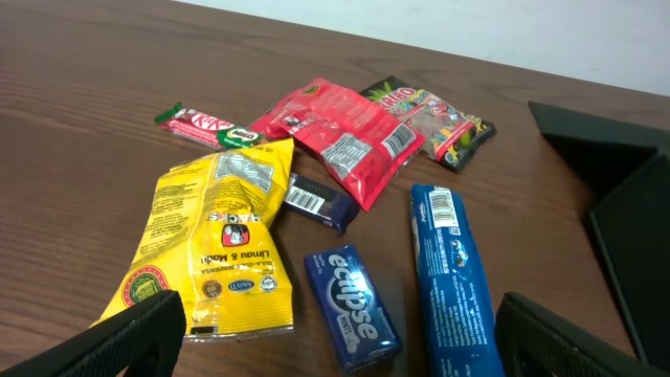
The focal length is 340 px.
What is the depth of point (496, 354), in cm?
19.2
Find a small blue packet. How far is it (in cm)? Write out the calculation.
Pixel: (363, 335)
Edge pixels: (323, 316), (378, 296)
Size in the image = √((378 − 323)² + (316 − 296)²) = 59 px
Physical size ≈ 3.8 cm
Depth = focal length × physical size / size in the image = 340 × 3.8 / 59 = 21.9 cm
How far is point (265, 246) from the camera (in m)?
0.217
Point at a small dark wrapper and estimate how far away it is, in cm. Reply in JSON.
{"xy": [312, 199], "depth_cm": 28.0}
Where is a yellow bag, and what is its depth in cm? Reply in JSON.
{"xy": [205, 256], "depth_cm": 20.3}
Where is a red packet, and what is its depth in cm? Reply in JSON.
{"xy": [363, 145], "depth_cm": 31.1}
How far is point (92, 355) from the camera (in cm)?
6.3
